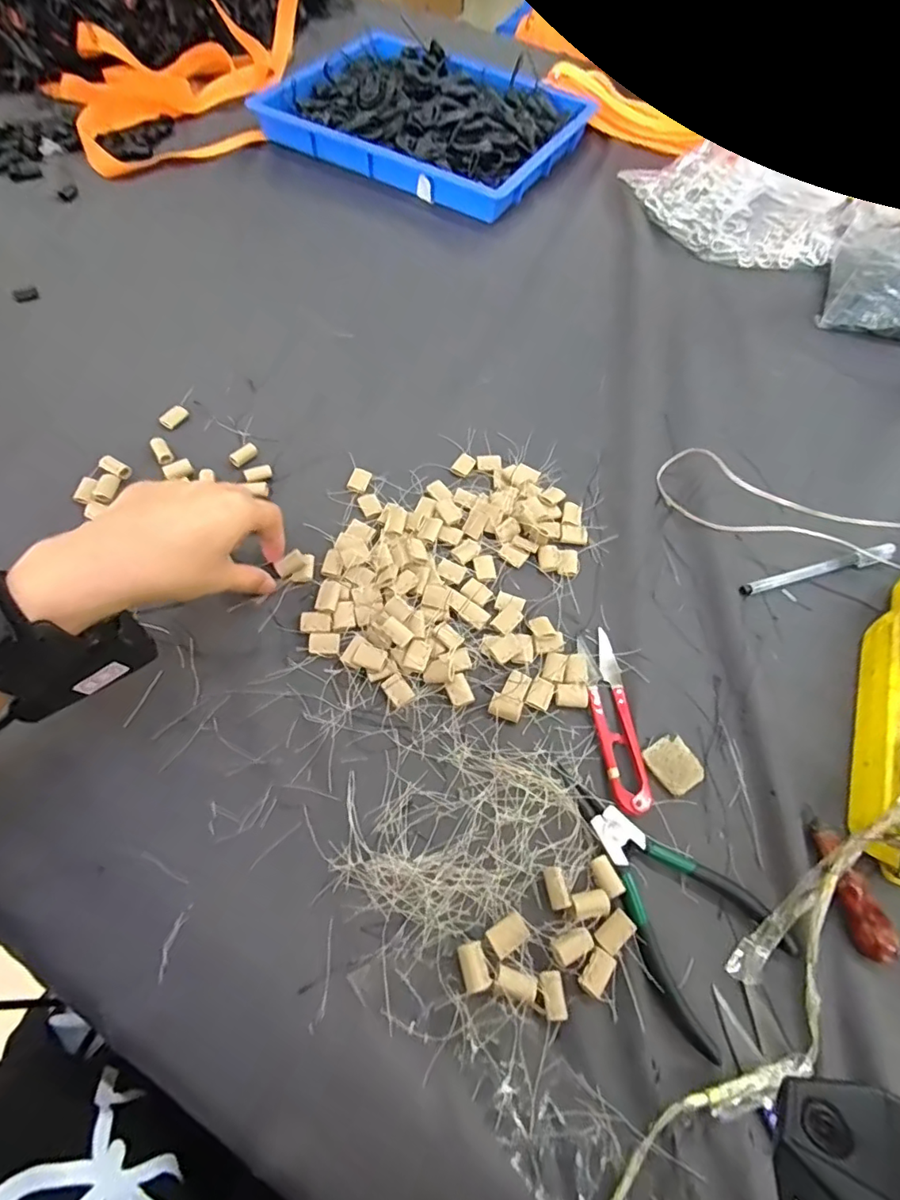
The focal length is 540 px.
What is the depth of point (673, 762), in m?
0.330
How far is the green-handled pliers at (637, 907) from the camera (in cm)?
29.8
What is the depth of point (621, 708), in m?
0.338
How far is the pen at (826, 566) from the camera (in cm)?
40.8
